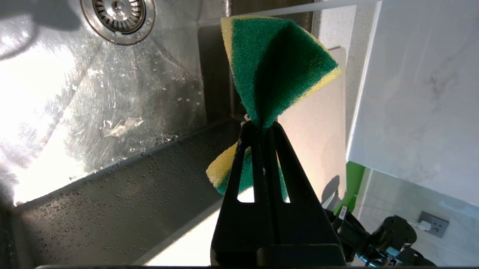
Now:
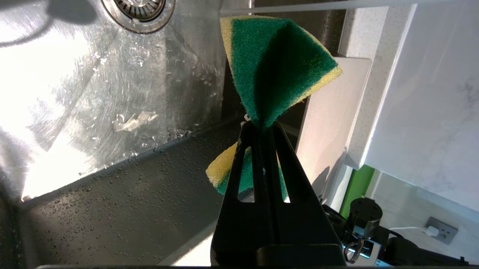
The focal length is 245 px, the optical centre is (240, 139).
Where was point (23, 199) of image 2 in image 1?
[15, 204]
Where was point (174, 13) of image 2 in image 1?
[154, 25]
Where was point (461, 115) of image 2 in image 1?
[431, 106]
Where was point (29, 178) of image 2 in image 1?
[20, 183]
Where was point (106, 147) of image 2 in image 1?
[94, 152]
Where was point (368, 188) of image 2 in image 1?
[360, 187]
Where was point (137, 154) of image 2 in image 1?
[125, 158]
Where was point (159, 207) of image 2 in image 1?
[145, 205]
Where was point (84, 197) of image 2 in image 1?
[74, 200]
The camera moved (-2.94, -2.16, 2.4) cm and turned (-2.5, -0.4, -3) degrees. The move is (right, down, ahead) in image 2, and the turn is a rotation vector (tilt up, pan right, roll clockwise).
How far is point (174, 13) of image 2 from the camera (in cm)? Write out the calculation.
Match in image 1: (154, 25)
Lens distortion: small
With the camera's turn undone = (154, 25) rotated by (2.5, 0.4, 3) degrees = (161, 8)
Shift in x = 161 - 174 = -13 px
Pixels from centre = 161 - 240 = -79 px
Depth = (focal length * move right - pixels from centre * move ahead) / shift = (245 * (-2.94) - (-79) * 2.4) / (-13) = (-720.3 - (-189.6)) / (-13) = -530.7 / (-13) = 40.8 cm
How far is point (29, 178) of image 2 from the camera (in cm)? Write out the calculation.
Match in image 1: (20, 183)
Lens distortion: small
With the camera's turn undone = (20, 183) rotated by (2.5, 0.4, 3) degrees = (23, 160)
Shift in y = 160 - 178 = -18 px
Pixels from centre = 160 - 139 = 21 px
Depth = (focal length * move down - pixels from centre * move ahead) / shift = (245 * (-2.16) - 21 * 2.4) / (-18) = (-529.2 - 50.4) / (-18) = -579.6 / (-18) = 32.2 cm
